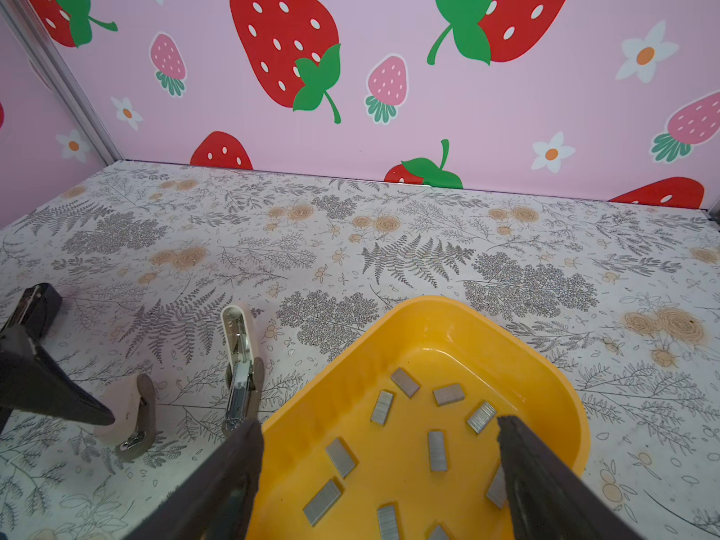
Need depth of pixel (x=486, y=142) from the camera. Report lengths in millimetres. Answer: 490 mm
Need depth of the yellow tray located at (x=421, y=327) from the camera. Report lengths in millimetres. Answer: 297 mm
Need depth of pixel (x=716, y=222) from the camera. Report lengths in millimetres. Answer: 438 mm
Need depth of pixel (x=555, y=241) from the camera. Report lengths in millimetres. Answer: 406 mm
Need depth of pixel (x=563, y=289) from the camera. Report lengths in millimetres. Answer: 351 mm
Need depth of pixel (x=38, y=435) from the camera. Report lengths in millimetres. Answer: 302 mm
